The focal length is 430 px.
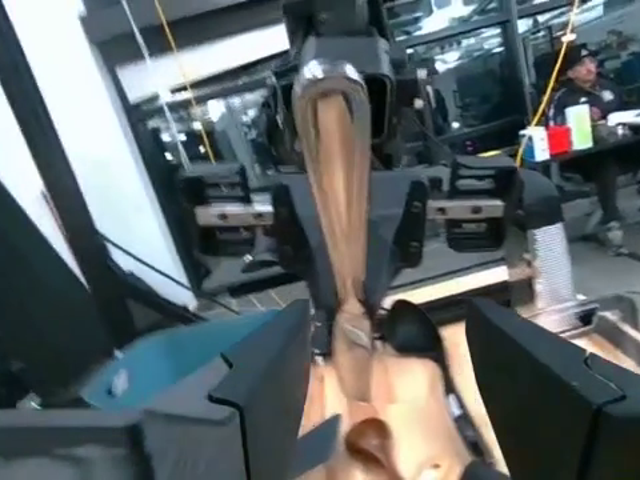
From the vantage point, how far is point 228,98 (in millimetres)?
3909

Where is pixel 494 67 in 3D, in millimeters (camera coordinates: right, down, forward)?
(1459, -1448, 3486)

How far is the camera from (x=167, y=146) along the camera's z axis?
157.96 inches

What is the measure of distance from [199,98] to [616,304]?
12.747 feet

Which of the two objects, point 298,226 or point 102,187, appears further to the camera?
point 102,187

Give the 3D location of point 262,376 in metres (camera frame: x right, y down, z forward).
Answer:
(-0.009, 0.021, 0.067)

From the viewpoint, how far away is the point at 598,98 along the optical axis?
268.4 centimetres

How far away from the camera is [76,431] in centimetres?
3.6

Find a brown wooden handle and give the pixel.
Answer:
(336,175)

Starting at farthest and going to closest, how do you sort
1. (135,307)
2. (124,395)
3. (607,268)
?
(607,268) → (135,307) → (124,395)

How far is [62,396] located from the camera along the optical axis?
34.79 inches

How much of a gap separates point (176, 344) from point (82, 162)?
3435mm

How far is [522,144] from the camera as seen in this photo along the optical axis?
2386 mm

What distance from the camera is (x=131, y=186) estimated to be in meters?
3.87

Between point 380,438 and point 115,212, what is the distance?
3.79m

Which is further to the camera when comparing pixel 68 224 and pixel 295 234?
pixel 68 224

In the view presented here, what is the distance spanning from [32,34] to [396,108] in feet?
13.75

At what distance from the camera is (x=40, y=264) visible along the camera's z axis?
3.22m
